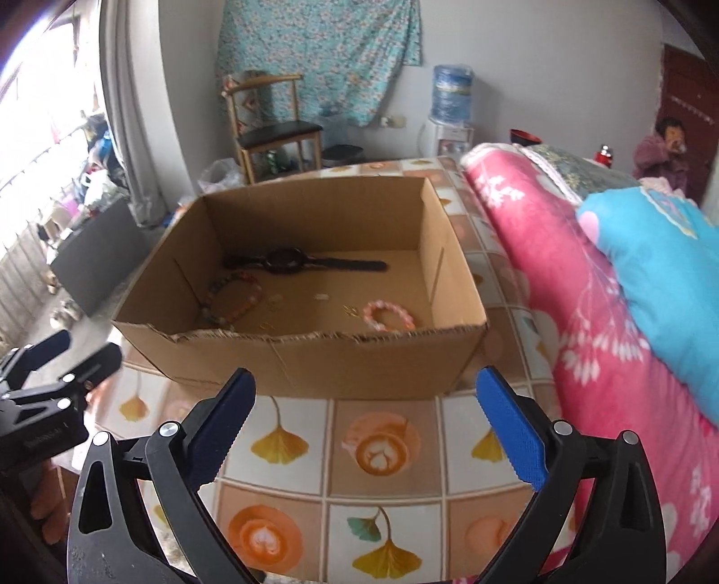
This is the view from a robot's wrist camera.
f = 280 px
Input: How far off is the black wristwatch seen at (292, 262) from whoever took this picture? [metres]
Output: about 0.341 metres
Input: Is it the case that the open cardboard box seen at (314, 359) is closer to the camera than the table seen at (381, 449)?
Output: yes
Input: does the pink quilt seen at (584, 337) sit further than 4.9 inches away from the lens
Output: yes
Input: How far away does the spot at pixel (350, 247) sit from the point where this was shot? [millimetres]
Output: about 371 millimetres
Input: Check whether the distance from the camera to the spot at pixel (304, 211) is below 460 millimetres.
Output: yes
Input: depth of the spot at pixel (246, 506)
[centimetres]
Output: about 16.4 centimetres
